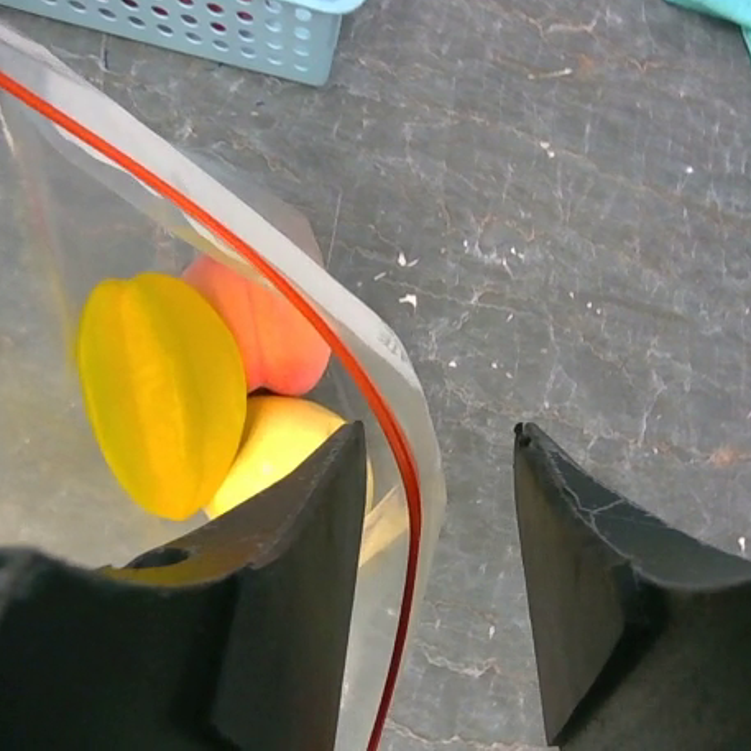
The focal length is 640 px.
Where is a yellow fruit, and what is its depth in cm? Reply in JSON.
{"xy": [160, 363], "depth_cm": 22.7}
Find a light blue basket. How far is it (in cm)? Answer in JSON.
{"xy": [276, 28], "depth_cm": 33.1}
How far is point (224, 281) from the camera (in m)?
0.268
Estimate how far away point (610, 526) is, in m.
0.088
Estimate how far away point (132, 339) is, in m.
0.223
